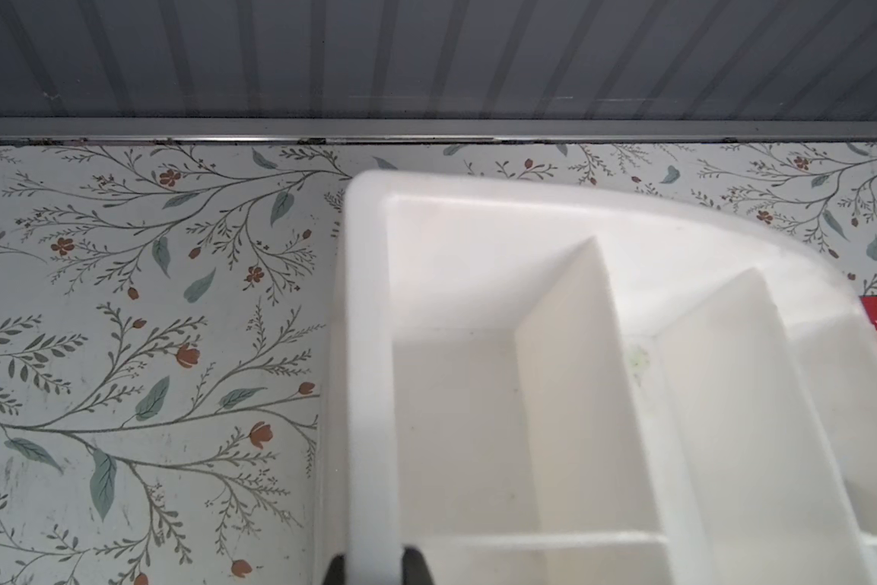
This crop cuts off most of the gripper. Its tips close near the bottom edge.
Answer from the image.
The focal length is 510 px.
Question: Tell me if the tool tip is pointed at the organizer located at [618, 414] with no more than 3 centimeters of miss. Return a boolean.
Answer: false

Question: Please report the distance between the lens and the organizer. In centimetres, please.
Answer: 14.4 centimeters

